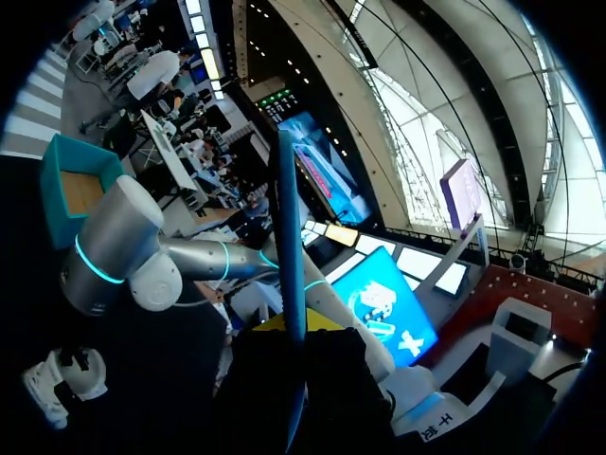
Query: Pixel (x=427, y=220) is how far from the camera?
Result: around 4.88 m
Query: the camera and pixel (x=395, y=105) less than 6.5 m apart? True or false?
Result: true
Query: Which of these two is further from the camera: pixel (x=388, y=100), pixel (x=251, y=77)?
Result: pixel (x=251, y=77)
